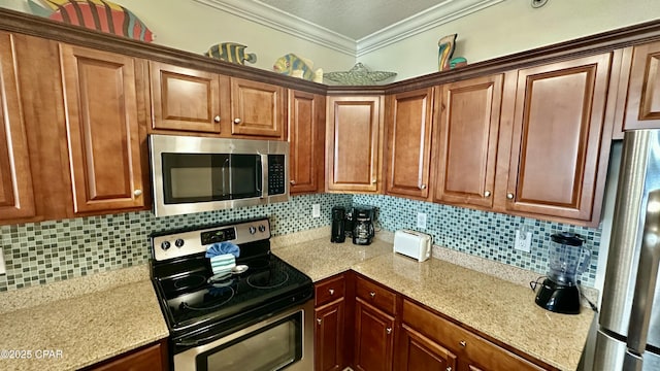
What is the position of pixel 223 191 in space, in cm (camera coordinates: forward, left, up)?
(152, 62, -3)

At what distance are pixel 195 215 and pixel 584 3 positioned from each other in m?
2.62

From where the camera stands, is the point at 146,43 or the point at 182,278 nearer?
the point at 146,43

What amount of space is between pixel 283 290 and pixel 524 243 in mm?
1510

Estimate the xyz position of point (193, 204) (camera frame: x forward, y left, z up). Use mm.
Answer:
(1422, 746, -104)

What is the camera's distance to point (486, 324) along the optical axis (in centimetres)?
125

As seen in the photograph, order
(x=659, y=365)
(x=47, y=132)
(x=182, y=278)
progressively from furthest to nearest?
(x=182, y=278) > (x=47, y=132) > (x=659, y=365)

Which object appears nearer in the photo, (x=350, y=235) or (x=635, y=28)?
(x=635, y=28)

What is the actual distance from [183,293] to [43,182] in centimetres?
82

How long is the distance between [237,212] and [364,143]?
1.12 meters

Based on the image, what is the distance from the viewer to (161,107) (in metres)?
1.36

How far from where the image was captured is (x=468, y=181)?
158cm

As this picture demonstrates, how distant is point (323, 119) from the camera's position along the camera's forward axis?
2035 mm

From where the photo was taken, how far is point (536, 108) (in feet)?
4.27

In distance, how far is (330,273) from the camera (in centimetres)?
179

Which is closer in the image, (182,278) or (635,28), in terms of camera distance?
(635,28)

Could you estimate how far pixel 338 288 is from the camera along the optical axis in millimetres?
1870

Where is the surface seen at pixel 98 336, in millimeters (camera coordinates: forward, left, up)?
(1112, 988, -645)

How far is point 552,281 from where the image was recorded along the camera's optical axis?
1.38 m

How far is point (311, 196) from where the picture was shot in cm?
240

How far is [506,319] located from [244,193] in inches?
61.4

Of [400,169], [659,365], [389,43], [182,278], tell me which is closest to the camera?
[659,365]

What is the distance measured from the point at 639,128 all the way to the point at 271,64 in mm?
2156
